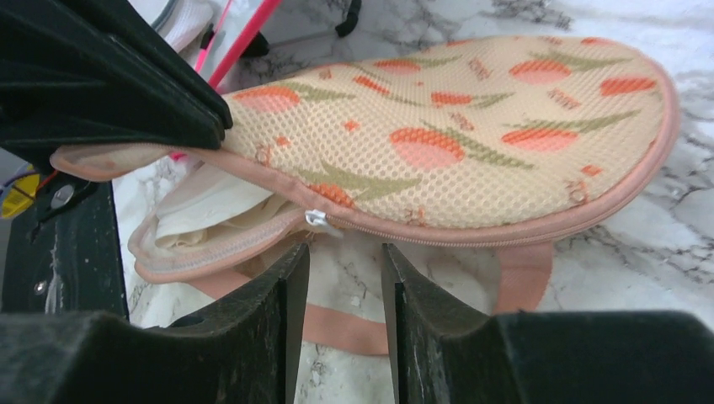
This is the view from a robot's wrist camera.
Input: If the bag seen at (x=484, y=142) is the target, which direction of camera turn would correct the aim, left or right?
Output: right
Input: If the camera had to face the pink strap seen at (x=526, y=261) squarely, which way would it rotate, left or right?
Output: right
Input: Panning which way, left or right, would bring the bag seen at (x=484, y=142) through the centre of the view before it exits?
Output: right
